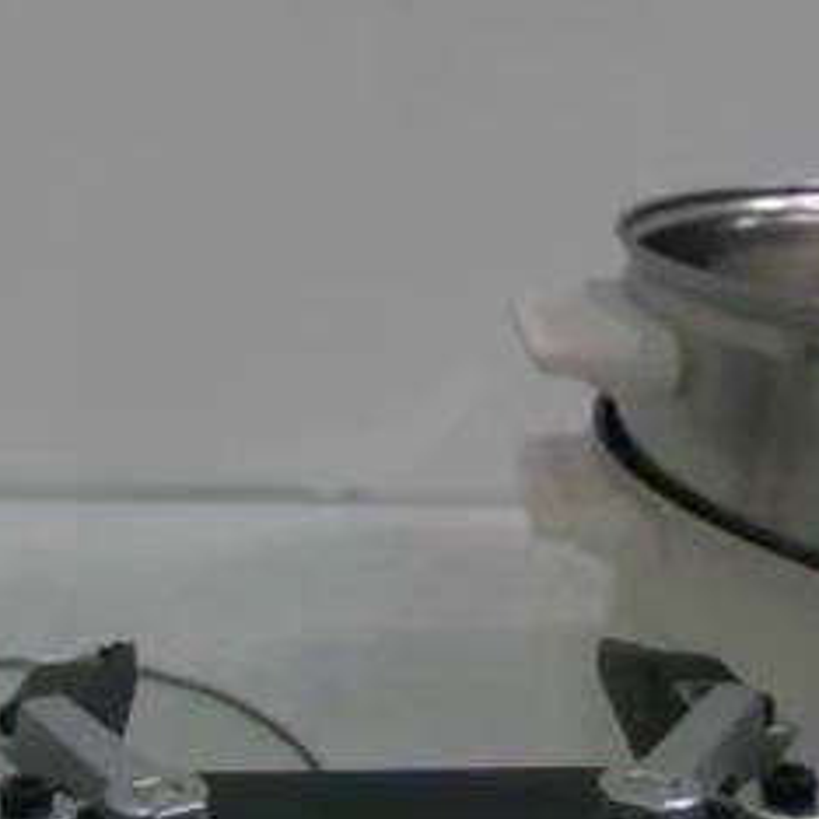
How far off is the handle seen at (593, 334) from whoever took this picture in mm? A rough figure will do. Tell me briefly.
The distance from the camera to the handle seen at (593, 334) is 360 mm.
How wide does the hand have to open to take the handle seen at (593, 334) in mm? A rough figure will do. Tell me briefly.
The true width of the handle seen at (593, 334) is 40 mm.
